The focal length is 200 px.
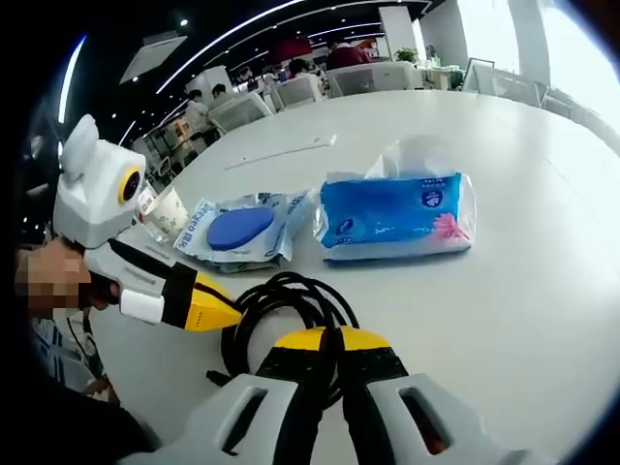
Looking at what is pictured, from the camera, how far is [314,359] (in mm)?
77

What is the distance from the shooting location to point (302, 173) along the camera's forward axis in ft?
1.098

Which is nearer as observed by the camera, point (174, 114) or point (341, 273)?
point (341, 273)

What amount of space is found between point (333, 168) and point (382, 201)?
165 millimetres

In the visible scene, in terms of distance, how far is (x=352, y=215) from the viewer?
0.610ft

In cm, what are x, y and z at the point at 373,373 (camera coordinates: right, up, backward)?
(1.8, -5.4, -6.6)

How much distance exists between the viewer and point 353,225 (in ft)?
0.595

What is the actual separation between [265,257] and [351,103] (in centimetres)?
72.9

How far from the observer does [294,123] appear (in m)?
0.623

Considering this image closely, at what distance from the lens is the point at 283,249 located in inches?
7.53

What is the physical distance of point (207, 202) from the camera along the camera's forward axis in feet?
1.024

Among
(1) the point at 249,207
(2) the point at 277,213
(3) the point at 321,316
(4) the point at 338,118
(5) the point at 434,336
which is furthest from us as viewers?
(4) the point at 338,118

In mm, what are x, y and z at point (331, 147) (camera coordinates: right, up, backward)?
(9, 178, -384)

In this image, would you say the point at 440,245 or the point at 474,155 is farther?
the point at 474,155

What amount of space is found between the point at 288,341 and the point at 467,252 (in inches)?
6.67

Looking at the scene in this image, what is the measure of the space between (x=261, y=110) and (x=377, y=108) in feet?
2.354

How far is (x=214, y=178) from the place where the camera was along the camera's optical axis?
1.563 ft

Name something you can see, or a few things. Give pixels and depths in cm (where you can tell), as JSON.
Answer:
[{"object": "thin white ruler strip", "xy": [281, 153], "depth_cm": 43.7}, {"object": "clear Deegeo bag", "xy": [237, 227]}, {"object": "blue tissue pack", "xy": [397, 213], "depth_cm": 17.6}, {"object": "crumpled paper cup", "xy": [170, 213], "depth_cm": 26.5}]
